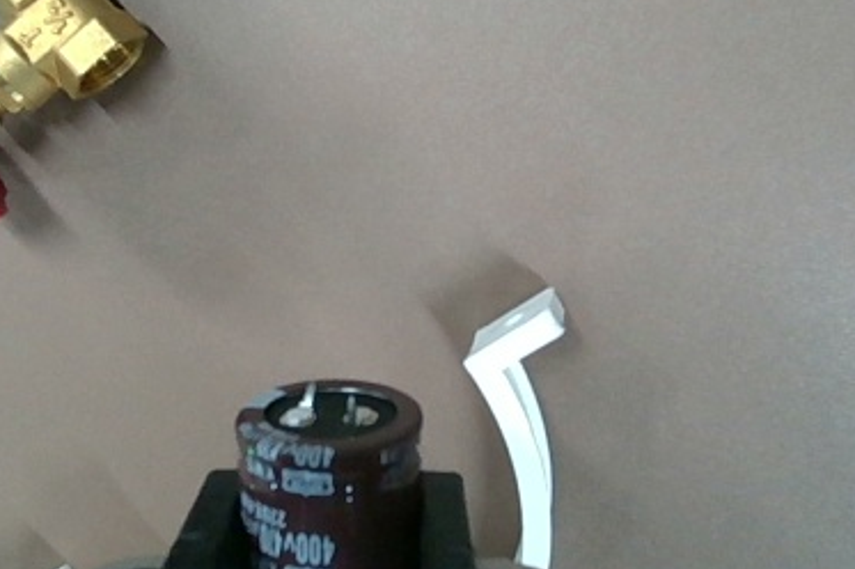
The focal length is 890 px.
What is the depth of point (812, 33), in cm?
22.0
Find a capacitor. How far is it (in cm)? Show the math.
Pixel: (328, 540)
Endpoints: (250, 551), (420, 546)
Apparent size = sqrt((420 - 250)^2 + (551 - 546)^2) = 170 px
Real size ≈ 2.7 cm
Distance = focal length * real size / apparent size = 890 * 2.7 / 170 = 14.1 cm
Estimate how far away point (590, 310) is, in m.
0.240
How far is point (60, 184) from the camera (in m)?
0.261
